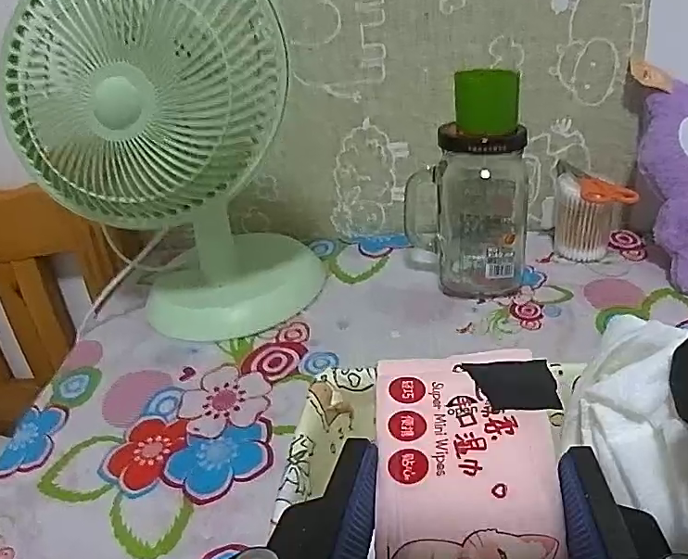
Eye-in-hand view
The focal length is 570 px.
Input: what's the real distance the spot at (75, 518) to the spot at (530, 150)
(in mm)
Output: 525
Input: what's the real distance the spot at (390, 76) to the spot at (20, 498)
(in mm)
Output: 488
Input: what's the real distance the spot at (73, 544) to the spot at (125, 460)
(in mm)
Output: 75
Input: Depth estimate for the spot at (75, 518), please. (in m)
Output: 0.313
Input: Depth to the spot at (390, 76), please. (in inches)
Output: 21.3
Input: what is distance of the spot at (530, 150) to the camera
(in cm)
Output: 55.9
